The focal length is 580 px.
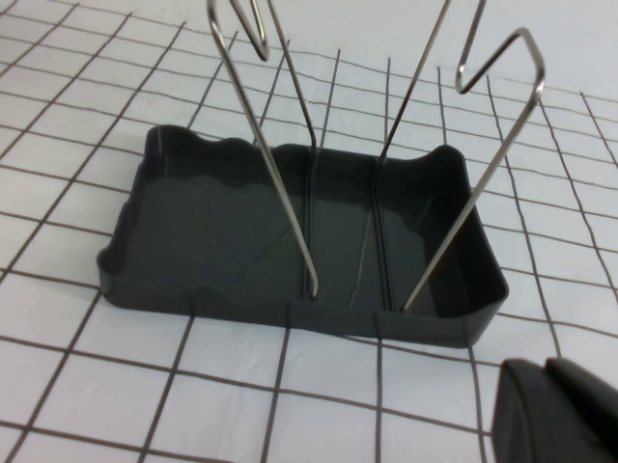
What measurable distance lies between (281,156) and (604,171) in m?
0.263

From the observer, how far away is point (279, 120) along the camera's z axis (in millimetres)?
450

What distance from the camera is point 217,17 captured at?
529 mm

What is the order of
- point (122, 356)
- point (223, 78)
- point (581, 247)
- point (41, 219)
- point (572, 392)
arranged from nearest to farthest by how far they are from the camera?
point (572, 392)
point (122, 356)
point (41, 219)
point (581, 247)
point (223, 78)

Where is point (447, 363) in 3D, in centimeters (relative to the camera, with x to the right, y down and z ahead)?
(7.3, 6.2, 30.6)

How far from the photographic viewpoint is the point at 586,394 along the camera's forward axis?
0.099m

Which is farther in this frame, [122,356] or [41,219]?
[41,219]

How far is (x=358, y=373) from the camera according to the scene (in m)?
0.292

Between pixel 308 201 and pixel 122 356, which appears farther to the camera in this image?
pixel 308 201

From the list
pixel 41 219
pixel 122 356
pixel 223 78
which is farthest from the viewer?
pixel 223 78

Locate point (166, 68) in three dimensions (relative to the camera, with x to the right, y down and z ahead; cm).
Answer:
(-11.4, -14.2, 47.7)

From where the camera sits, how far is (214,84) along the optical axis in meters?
0.474

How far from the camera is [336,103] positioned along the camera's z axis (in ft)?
1.579

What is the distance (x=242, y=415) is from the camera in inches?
10.47

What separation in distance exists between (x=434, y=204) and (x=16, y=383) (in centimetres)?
26.4

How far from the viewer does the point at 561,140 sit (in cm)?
49.2

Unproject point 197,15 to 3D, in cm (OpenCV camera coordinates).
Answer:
(-10.1, -21.0, 54.3)

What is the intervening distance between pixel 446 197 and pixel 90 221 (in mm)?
222

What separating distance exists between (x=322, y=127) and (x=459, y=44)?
0.577ft

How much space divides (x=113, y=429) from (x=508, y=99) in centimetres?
43.4

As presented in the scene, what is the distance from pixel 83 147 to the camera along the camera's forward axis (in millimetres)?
386

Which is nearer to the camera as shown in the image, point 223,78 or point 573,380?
point 573,380

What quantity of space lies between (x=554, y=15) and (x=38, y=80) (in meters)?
0.425
